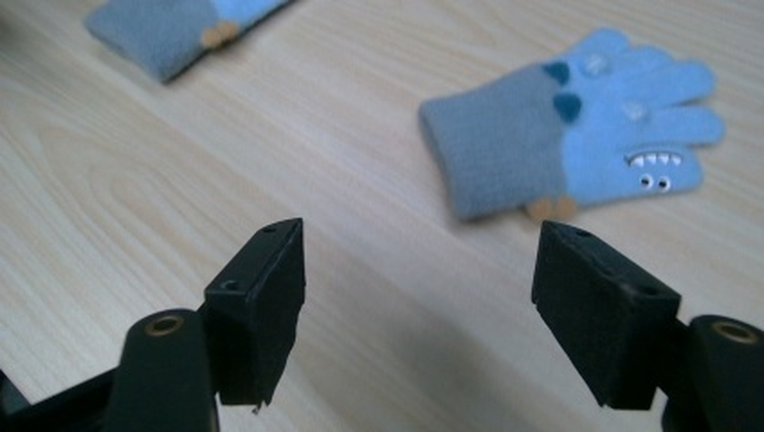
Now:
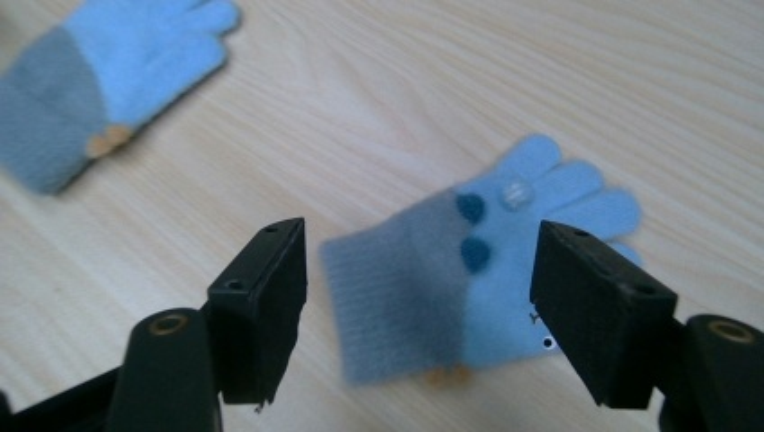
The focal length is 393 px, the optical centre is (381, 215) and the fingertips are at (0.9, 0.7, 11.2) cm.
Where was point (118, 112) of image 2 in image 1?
[226, 12]
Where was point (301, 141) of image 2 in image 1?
[389, 40]
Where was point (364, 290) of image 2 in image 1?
[469, 134]
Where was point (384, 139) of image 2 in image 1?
[464, 38]
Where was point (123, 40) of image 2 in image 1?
out of view
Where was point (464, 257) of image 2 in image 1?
[557, 109]
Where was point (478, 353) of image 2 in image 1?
[580, 188]
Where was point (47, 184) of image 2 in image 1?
[166, 66]
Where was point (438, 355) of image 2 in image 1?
[544, 184]
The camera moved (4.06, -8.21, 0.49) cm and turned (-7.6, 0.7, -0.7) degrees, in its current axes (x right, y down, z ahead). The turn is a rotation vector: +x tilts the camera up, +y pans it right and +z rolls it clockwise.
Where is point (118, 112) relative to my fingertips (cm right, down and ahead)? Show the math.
In image 1: (226, 12)
Lens distortion: small
Without the rotation = (226, 12) rotated by (7.6, -0.7, 0.7) degrees = (210, -63)
Shift in y = -63 - 112 = -175 px
Pixels from centre = -63 - 215 = -278 px
Depth = (focal length * move down - pixels from centre * move ahead) / shift = (393 * (-8.21) - (-278) * 0.49) / (-175) = (-3226.53 - (-136.22)) / (-175) = -3090.31 / (-175) = 17.7 cm
Right of the camera: about -12.0 cm
Down from the camera: about -4.7 cm
From the fingertips = (right, down, depth) - fingertips = (-12.0, -4.7, 17.7) - (0.9, 0.7, 11.2) = (-12.9, -5.4, 6.5) cm
Would the fingertips close on that exact spot? no
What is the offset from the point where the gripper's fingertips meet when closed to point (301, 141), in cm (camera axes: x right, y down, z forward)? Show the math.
In image 1: (389, 40)
Lens distortion: small
Without the rotation = (389, 40) rotated by (7.6, -0.7, 0.7) degrees = (387, -27)
Shift in y = -27 - 141 = -168 px
Pixels from centre = -27 - 215 = -242 px
Depth = (focal length * move down - pixels from centre * move ahead) / shift = (393 * (-8.21) - (-242) * 0.49) / (-168) = (-3226.53 - (-118.58)) / (-168) = -3107.95 / (-168) = 18.5 cm
Right of the camera = (x - centre x) * depth / focal length = (301 - 381) * 18.5 / 393 = -3.8 cm
Down from the camera = (y - centre y) * depth / focal length = (141 - 215) * 18.5 / 393 = -3.5 cm
From the fingertips = (right, down, depth) - fingertips = (-3.8, -3.5, 18.5) - (0.9, 0.7, 11.2) = (-4.7, -4.2, 7.3) cm
Would the fingertips close on that exact spot? no
